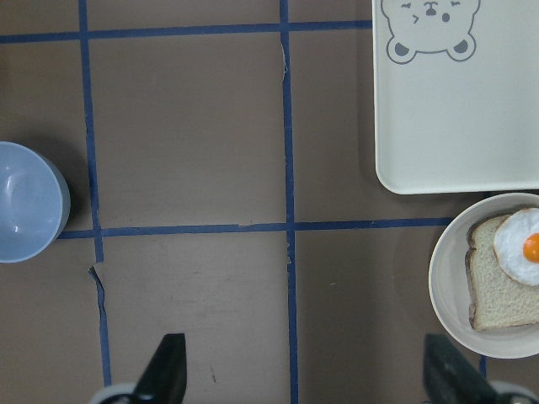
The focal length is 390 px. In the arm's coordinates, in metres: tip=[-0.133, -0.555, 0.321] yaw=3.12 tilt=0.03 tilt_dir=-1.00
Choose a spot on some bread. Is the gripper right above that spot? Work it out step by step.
Bread: pixel (504, 303)
Going straight down, the gripper lands at: (286, 229)
Error right in the picture ≈ 0.260 m
Error up in the picture ≈ -0.087 m
Picture right, in the arm's axes = (cos(yaw), sin(yaw)) = (cos(3.12), sin(3.12)) = (-1.000, 0.022)
Picture up, in the arm's axes = (-sin(yaw), cos(yaw)) = (-0.022, -1.000)
Move = error right · picture right + error up · picture up = 0.260 · (-1.000, 0.022) + (-0.087) · (-0.022, -1.000) = (-0.258, 0.093) m
Target = tip + move = (-0.133, -0.555) + (-0.258, 0.093) = (-0.391, -0.462) m
Length of the move = √((-0.258)² + 0.093²) = 0.274 m
Lined up (within 0.02 m)? 0.274 ≥ 0.02, so no
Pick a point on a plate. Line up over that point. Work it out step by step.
Plate: pixel (511, 342)
Going straight down, the gripper lands at: (286, 229)
Error right in the picture ≈ 0.275 m
Error up in the picture ≈ -0.139 m
Picture right, in the arm's axes = (cos(yaw), sin(yaw)) = (cos(3.12), sin(3.12)) = (-1.000, 0.022)
Picture up, in the arm's axes = (-sin(yaw), cos(yaw)) = (-0.022, -1.000)
Move = error right · picture right + error up · picture up = 0.275 · (-1.000, 0.022) + (-0.139) · (-0.022, -1.000) = (-0.272, 0.145) m
Target = tip + move = (-0.133, -0.555) + (-0.272, 0.145) = (-0.405, -0.410) m
Length of the move = √((-0.272)² + 0.145²) = 0.308 m
Lined up already (within 0.02 m)? 0.308 ≥ 0.02, so no
